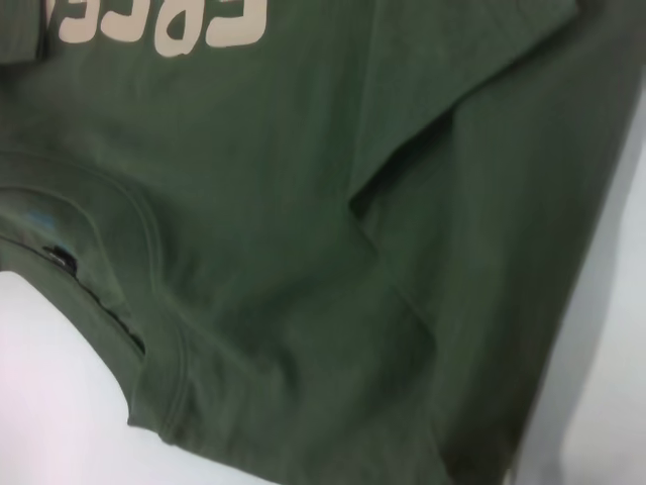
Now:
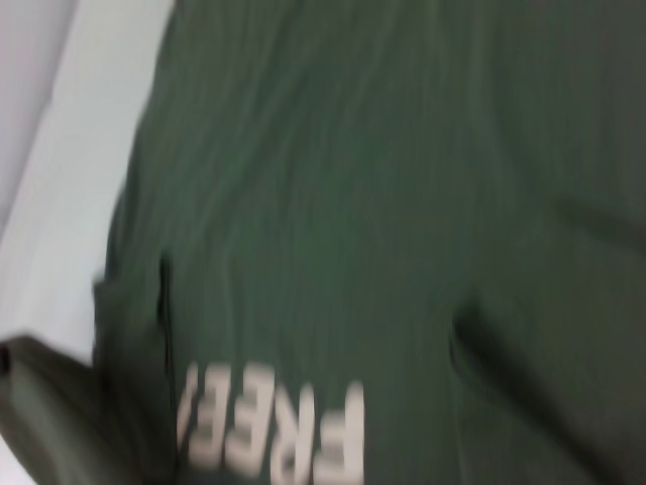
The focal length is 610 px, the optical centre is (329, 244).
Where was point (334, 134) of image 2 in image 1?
out of view
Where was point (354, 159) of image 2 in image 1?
out of view
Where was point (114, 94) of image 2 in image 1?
out of view
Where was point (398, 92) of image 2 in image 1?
out of view
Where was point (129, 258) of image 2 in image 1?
out of view
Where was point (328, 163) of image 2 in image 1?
out of view
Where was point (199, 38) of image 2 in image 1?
out of view
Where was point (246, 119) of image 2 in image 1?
out of view
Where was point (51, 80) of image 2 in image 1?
out of view
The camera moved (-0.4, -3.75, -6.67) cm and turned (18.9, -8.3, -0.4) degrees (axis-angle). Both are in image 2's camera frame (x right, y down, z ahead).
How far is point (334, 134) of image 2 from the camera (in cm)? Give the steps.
Match in image 1: out of view, so can't triangulate
Depth ≈ 40.1 cm
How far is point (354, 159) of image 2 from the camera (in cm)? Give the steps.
Match in image 1: out of view, so can't triangulate
Depth ≈ 38.2 cm
